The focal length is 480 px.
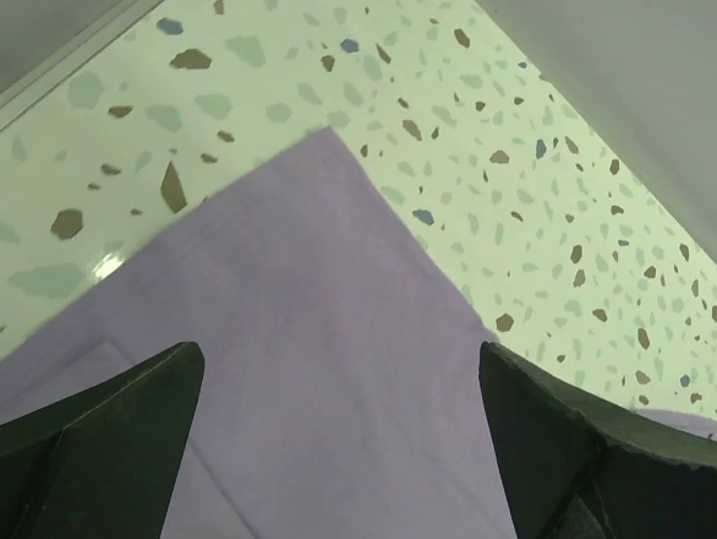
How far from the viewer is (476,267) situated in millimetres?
386

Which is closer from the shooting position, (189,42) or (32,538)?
(32,538)

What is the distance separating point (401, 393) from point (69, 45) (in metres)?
0.308

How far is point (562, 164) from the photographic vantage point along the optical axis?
45.1 cm

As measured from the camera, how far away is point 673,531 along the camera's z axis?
0.058 m

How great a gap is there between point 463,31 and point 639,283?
0.975ft

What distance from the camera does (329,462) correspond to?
0.307 meters

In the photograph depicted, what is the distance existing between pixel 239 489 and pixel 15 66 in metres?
0.278

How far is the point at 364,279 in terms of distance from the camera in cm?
34.1

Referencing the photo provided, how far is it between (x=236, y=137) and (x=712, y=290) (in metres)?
0.526

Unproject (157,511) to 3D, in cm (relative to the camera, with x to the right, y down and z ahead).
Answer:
(-4.9, 5.9, 11.5)

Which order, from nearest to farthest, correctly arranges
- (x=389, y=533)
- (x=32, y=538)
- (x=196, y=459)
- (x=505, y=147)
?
1. (x=32, y=538)
2. (x=196, y=459)
3. (x=389, y=533)
4. (x=505, y=147)

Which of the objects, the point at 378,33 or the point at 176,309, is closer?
the point at 176,309

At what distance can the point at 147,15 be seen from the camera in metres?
0.312

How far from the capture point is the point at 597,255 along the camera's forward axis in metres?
0.450

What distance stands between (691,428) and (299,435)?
1.331 feet

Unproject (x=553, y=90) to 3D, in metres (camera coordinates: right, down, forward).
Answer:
(0.193, -0.177, 0.466)

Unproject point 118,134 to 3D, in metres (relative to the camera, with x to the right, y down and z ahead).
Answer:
(-0.146, -0.082, 0.290)

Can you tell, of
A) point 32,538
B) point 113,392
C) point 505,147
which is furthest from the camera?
point 505,147

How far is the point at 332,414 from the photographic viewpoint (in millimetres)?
314

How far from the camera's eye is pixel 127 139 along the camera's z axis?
0.958 feet

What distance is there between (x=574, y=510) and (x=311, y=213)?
10.73 inches
